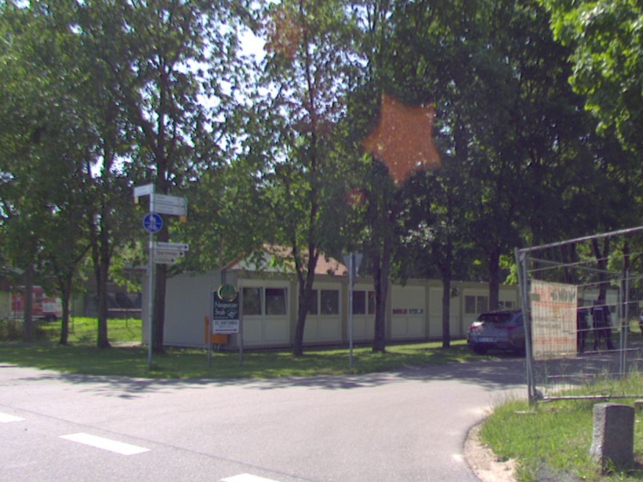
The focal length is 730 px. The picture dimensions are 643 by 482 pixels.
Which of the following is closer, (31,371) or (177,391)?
(177,391)

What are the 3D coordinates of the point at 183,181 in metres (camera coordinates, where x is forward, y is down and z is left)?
(25.72, -1.95, 4.63)

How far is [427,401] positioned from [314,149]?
11209 millimetres

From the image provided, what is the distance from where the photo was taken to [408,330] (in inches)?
1358

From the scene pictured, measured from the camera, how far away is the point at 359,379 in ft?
48.5

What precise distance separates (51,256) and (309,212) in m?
12.2

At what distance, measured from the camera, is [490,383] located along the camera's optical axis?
13.5 m

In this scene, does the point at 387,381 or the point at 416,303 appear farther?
the point at 416,303

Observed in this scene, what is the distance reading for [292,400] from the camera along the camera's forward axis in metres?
11.0

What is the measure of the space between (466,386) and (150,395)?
5486mm

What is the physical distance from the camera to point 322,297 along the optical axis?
105 feet

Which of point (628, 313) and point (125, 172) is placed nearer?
point (628, 313)

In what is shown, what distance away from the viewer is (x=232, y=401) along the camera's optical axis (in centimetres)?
1095

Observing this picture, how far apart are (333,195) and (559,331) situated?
10544mm

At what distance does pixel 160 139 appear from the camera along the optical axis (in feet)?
84.0

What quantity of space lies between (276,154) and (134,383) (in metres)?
10.7

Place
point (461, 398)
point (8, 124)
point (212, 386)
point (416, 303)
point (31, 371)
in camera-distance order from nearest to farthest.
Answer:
point (461, 398), point (212, 386), point (31, 371), point (8, 124), point (416, 303)

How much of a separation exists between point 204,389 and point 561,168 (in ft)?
66.9

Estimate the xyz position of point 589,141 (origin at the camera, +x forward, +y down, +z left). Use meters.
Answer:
(25.89, -3.52, -9.71)

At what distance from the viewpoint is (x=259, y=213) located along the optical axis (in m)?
21.1

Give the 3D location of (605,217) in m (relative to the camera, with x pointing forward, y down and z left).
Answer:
(26.32, -0.85, -10.56)

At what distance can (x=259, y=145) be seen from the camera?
22017mm

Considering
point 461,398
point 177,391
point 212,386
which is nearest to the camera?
point 461,398
